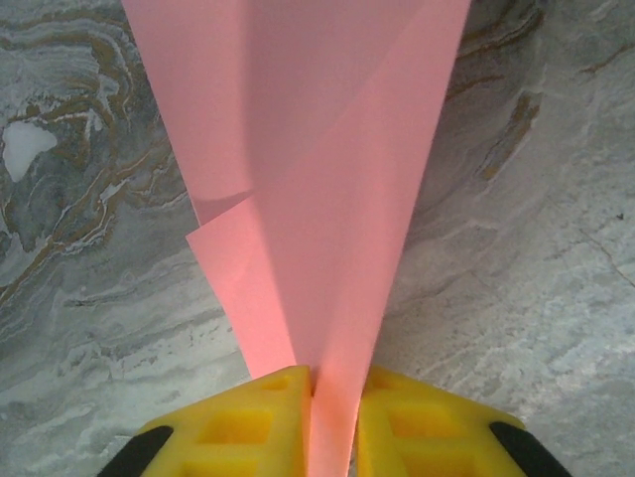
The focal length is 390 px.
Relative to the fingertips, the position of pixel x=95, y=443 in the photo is lower.
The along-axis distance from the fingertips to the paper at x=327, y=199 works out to 3 cm.
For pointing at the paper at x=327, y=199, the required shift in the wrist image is up.
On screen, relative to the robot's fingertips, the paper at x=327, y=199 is higher.
